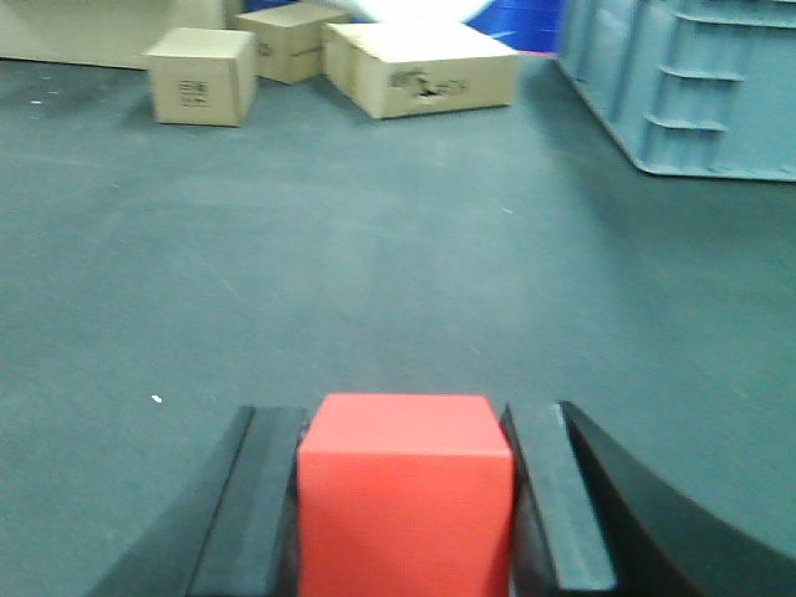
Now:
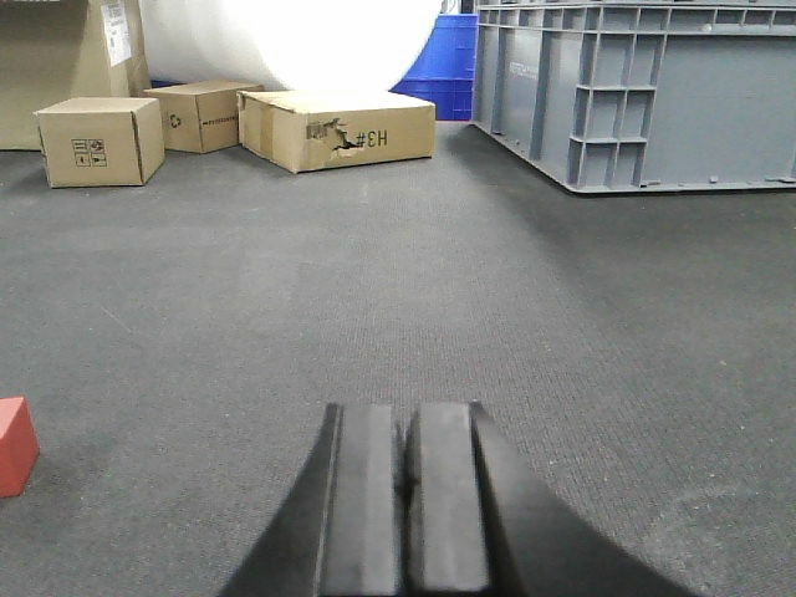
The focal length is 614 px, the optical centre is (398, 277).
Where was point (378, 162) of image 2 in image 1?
[456, 110]
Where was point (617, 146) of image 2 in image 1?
[692, 131]
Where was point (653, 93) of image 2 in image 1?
[739, 83]
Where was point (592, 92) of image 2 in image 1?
[673, 77]
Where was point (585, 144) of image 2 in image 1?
[659, 127]
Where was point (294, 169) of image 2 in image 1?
[375, 115]
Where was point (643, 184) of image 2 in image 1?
[715, 169]
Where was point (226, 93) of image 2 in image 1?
[314, 25]
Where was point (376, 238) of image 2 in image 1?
[447, 211]
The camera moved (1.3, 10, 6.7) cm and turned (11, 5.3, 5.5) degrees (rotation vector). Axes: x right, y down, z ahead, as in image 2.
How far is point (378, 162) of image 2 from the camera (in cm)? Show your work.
In image 1: (456, 110)
Lens distortion: small
Without the rotation = (456, 110) rotated by (-11, -5.3, -5.5) degrees = (388, 230)
Disparity in y = 230 - 162 = 68 px
Pixels from centre = 230 - 277 = -47 px
Depth = (focal length * move down - pixels from centre * move ahead) / disparity = (614 * 10 - (-47) * 6.7) / 68 = (6140 - (-314.9)) / 68 = 6454.9 / 68 = 94.9 cm
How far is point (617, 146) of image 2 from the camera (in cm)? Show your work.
In image 1: (692, 131)
Lens distortion: small
Without the rotation = (692, 131) rotated by (-11, -5.3, -5.5) degrees = (609, 232)
Disparity in y = 232 - 146 = 86 px
Pixels from centre = 232 - 277 = -45 px
Depth = (focal length * move down - pixels from centre * move ahead) / disparity = (614 * 10 - (-45) * 6.7) / 86 = (6140 - (-301.5)) / 86 = 6441.5 / 86 = 74.9 cm
